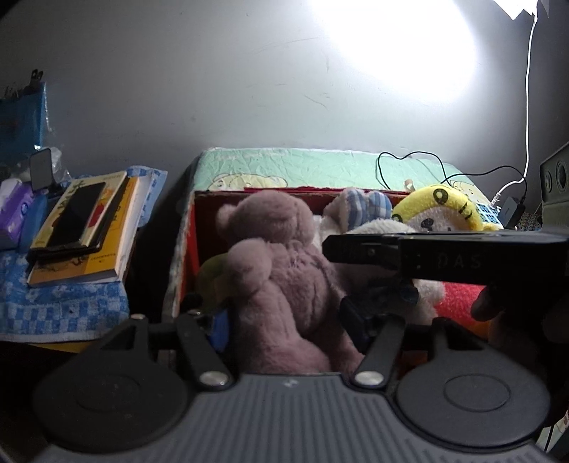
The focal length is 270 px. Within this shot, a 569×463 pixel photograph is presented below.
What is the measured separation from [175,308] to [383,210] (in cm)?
19.4

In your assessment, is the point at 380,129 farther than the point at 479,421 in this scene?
Yes

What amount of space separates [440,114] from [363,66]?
286 mm

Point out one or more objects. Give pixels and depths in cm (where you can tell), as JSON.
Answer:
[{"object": "blue checked cloth", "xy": [60, 310]}, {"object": "red box", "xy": [190, 249]}, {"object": "black cable", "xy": [439, 160]}, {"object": "pink bear", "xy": [285, 271]}, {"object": "green blanket", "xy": [320, 167], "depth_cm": 57.2}]

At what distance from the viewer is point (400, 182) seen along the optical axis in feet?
1.901

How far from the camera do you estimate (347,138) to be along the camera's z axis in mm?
639

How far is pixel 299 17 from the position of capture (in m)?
0.414

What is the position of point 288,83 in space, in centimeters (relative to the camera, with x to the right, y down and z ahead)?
(-1.0, -33.9, 52.0)

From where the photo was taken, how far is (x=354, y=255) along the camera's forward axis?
0.143 meters

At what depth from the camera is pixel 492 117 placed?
2.094 ft

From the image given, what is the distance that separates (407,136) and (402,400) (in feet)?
2.456

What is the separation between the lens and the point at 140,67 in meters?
0.413

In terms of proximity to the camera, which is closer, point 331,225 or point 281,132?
point 331,225

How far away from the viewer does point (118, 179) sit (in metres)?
0.416

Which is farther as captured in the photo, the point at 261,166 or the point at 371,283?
the point at 261,166

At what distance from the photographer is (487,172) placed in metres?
0.792

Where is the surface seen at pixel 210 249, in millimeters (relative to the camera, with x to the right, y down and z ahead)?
(-83, 13, 255)

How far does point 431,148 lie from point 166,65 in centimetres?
74.7
